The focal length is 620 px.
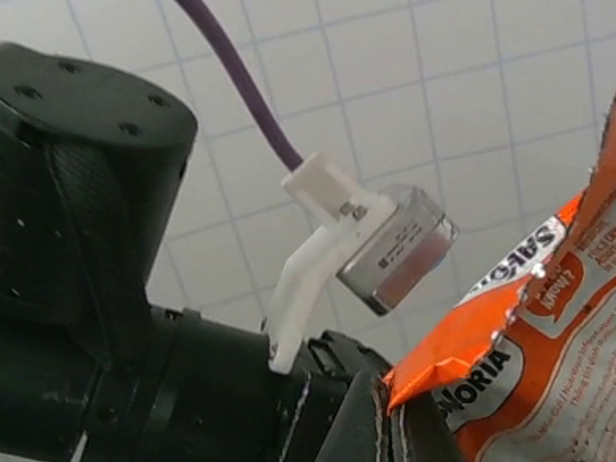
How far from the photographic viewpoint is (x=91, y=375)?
0.650 ft

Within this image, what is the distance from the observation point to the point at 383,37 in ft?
1.77

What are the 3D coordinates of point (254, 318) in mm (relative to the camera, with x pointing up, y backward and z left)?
(-87, -647, 52)

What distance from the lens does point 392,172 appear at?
1.971 ft

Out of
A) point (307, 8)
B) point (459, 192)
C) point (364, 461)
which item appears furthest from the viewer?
point (459, 192)

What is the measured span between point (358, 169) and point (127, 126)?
0.43 meters

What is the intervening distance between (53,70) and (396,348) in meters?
0.56

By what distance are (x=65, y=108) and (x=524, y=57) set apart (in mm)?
500

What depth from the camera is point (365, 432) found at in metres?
0.07

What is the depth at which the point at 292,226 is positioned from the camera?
61.0 centimetres

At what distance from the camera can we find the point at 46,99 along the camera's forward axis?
0.550ft

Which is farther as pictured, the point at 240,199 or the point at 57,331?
the point at 240,199

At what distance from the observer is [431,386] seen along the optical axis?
8.1 cm

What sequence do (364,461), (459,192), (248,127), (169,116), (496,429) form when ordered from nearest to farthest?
(364,461)
(496,429)
(169,116)
(248,127)
(459,192)

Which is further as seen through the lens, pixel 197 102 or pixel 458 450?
pixel 197 102

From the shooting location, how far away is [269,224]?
60.5 cm

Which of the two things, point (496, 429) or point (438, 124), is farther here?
point (438, 124)

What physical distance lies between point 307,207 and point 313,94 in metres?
0.35

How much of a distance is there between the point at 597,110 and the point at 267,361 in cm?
52.2

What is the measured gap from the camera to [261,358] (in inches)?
8.51

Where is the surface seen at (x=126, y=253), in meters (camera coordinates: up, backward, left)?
(-0.006, -0.175, 0.048)

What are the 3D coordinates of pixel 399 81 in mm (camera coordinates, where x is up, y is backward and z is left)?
(138, -560, -84)

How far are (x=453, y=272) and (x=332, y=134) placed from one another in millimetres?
208
